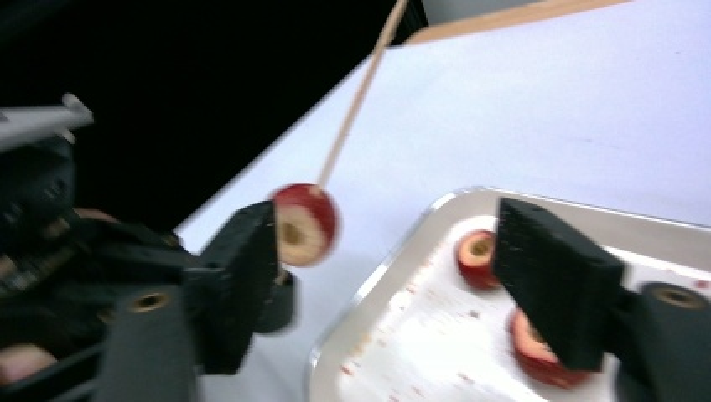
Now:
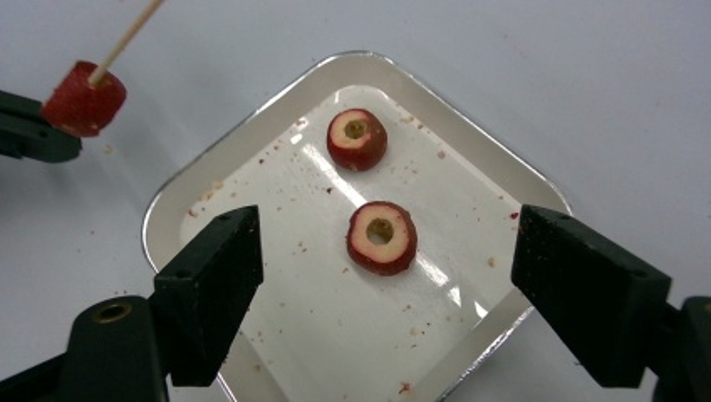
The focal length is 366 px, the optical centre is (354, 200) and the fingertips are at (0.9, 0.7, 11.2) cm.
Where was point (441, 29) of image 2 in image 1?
[527, 155]
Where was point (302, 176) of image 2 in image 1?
[444, 309]
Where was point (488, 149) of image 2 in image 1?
[628, 226]
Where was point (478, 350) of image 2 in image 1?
out of view
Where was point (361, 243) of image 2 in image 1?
[530, 347]
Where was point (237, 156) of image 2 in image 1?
[379, 308]
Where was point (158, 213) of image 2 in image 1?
[319, 372]
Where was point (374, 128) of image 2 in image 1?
[496, 241]
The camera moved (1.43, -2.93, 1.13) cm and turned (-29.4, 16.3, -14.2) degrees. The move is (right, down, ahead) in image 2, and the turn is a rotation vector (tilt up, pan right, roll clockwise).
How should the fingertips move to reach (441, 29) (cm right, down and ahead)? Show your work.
In image 1: (527, 155)
Lens distortion: small
Without the rotation = (527, 155) rotated by (29.4, -16.3, 14.2) degrees = (461, -12)
Parallax in y = -12 - 29 = -41 px
Pixels from centre = -12 - 200 = -212 px
Depth = (focal length * move down - pixels from centre * move ahead) / parallax = (366 * (-2.93) - (-212) * 1.13) / (-41) = (-1072.38 - (-239.56)) / (-41) = -832.82 / (-41) = 20.3 cm
Right of the camera = (x - centre x) * depth / focal length = (441 - 354) * 20.3 / 366 = 4.8 cm
Down from the camera = (y - centre y) * depth / focal length = (29 - 200) * 20.3 / 366 = -9.5 cm
Offset = (right, down, depth) - fingertips = (4.8, -9.5, 20.3) - (0.9, 0.7, 11.2) = (3.9, -10.2, 9.1) cm
Between the fingers? no
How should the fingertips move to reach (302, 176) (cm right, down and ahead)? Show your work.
In image 1: (444, 309)
Lens distortion: small
Without the rotation = (444, 309) rotated by (29.4, -16.3, 14.2) degrees = (331, 122)
Parallax in y = 122 - 176 = -54 px
Pixels from centre = 122 - 200 = -78 px
Depth = (focal length * move down - pixels from centre * move ahead) / parallax = (366 * (-2.93) - (-78) * 1.13) / (-54) = (-1072.38 - (-88.14)) / (-54) = -984.24 / (-54) = 18.2 cm
Right of the camera = (x - centre x) * depth / focal length = (302 - 354) * 18.2 / 366 = -2.6 cm
Down from the camera = (y - centre y) * depth / focal length = (176 - 200) * 18.2 / 366 = -1.2 cm
Offset = (right, down, depth) - fingertips = (-2.6, -1.2, 18.2) - (0.9, 0.7, 11.2) = (-3.5, -1.9, 7.0) cm
Between the fingers? no
